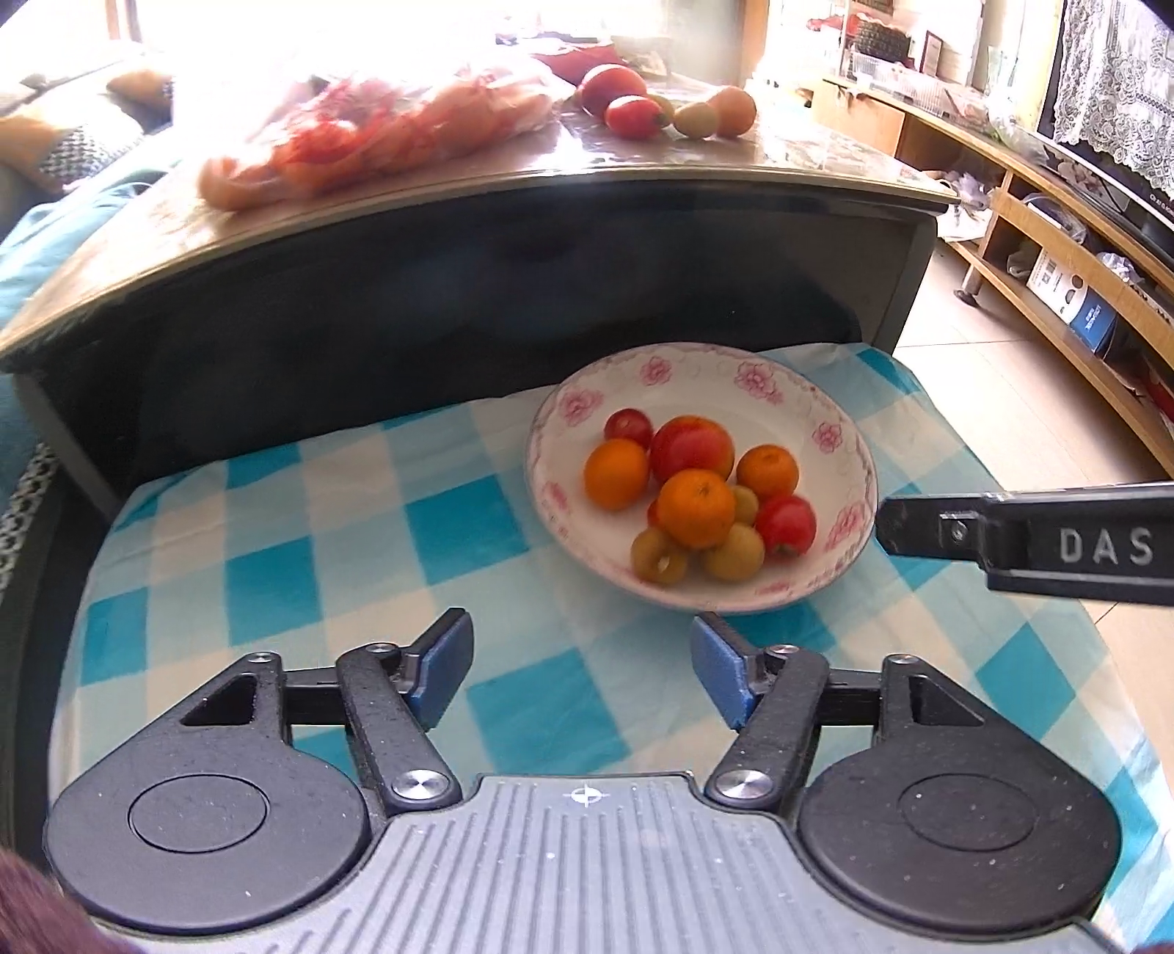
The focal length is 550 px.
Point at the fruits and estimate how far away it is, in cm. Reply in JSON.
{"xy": [694, 484], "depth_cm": 22.4}
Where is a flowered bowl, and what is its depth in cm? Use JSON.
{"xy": [844, 441], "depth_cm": 28.1}
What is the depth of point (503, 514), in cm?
29.0
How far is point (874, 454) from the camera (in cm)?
30.9
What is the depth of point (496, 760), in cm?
20.7
